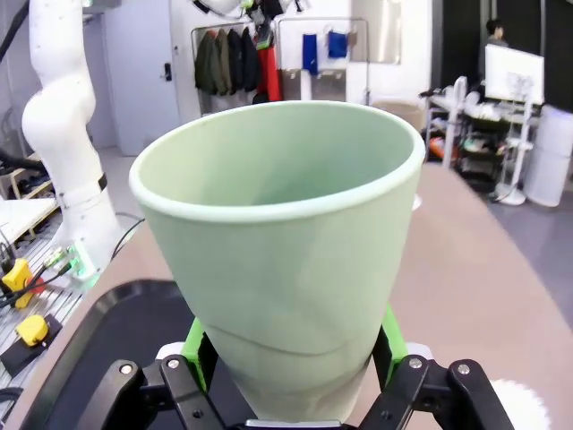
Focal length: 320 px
> Pick the nearer of the point at [85, 377] and the point at [110, 169].
point at [85, 377]
> What's the depth to the point at [337, 356] (cm)?
9.0
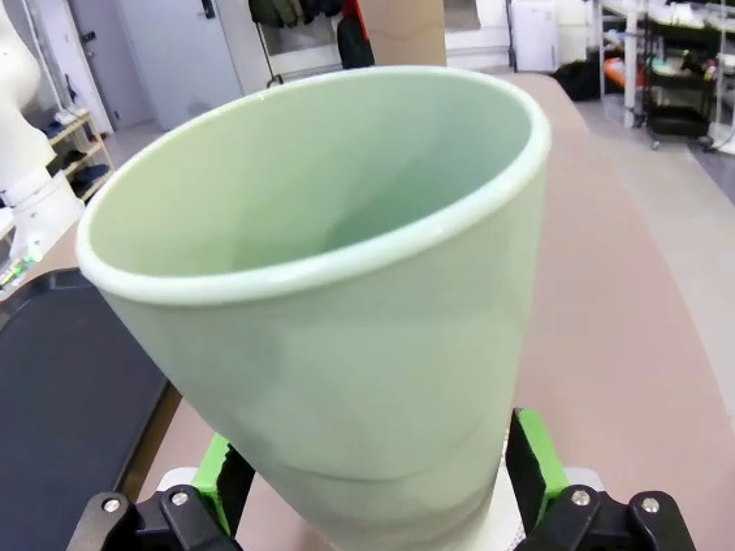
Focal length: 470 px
> Pick the nearer of the point at [664, 121] and the point at [16, 463].
point at [16, 463]
> What's the depth to the point at [621, 26] (cm)?
232.5
